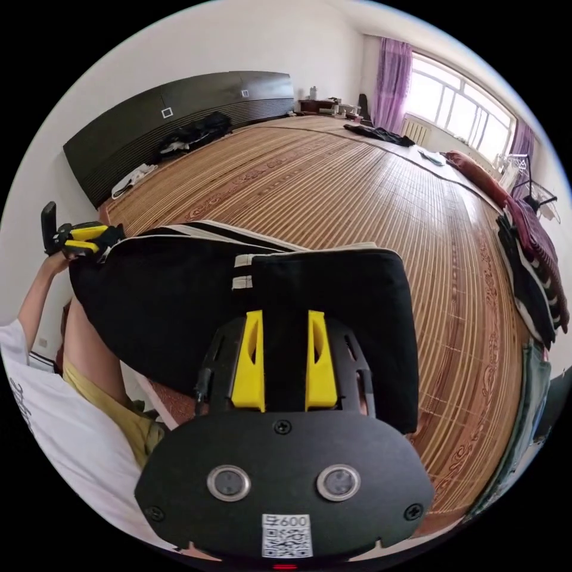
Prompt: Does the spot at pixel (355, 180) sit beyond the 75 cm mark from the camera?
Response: No.

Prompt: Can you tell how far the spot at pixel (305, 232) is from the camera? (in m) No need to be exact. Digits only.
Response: 0.28

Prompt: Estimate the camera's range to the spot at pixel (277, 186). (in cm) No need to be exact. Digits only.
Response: 36

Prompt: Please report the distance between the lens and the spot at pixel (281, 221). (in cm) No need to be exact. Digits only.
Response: 30

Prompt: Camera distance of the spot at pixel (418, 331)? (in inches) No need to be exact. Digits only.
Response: 8

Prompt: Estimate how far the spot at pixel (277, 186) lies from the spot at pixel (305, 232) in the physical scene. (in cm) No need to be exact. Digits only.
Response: 18

